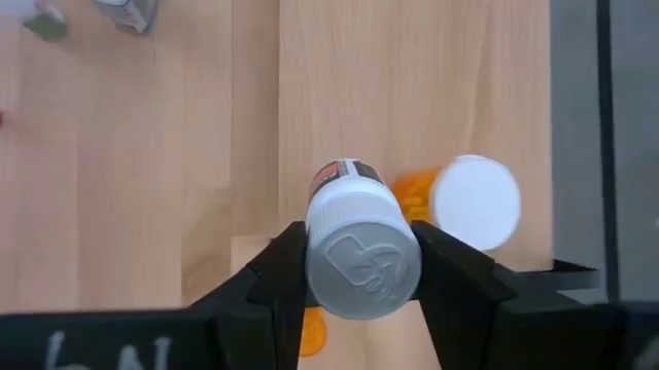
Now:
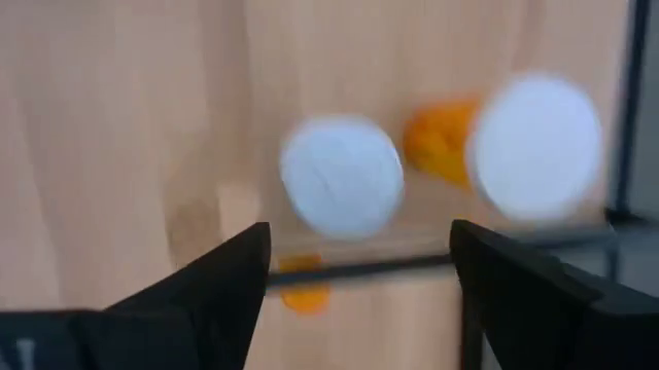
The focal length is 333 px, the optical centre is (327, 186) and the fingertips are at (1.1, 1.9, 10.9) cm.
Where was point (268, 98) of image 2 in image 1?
[287, 162]
